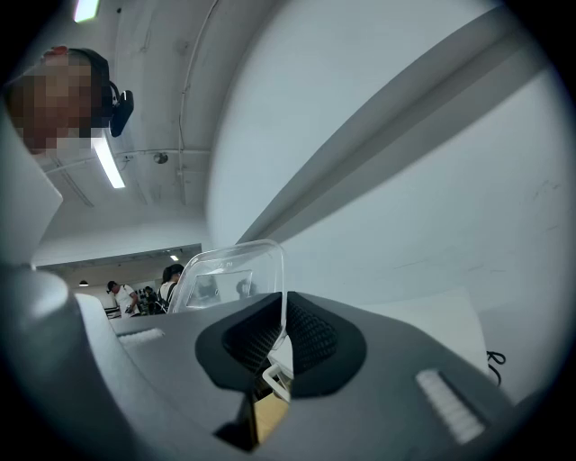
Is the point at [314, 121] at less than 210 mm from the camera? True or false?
false

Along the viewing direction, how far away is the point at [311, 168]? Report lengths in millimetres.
506 mm

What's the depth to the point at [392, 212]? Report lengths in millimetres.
394 mm

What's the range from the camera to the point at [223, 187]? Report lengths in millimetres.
1304 mm

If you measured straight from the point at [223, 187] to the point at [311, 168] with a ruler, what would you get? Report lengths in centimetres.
110.1 cm

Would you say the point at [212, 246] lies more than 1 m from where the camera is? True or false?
true

